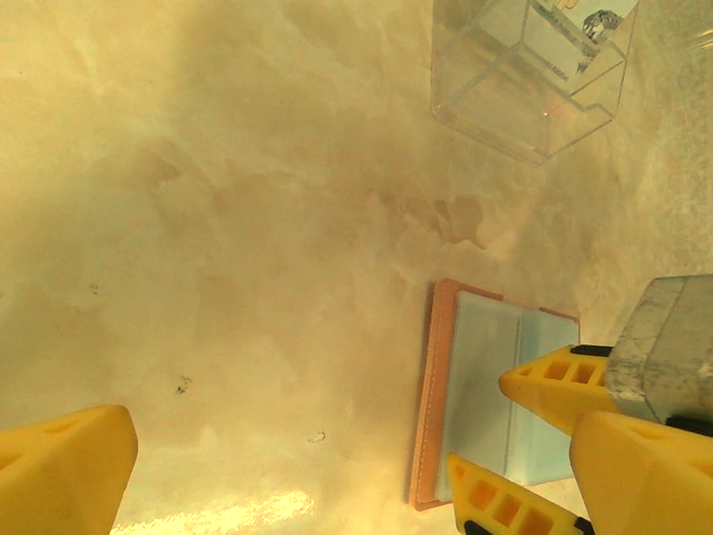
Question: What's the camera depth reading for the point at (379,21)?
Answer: ~0.194 m

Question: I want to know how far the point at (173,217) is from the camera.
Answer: ~0.135 m

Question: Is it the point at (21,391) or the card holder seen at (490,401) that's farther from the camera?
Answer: The card holder seen at (490,401)

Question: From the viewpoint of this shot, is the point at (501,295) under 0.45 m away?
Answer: Yes

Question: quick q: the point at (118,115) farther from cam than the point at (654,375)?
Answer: Yes

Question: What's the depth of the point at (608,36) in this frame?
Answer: ~0.242 m

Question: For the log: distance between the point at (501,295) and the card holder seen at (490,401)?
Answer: ~0.058 m

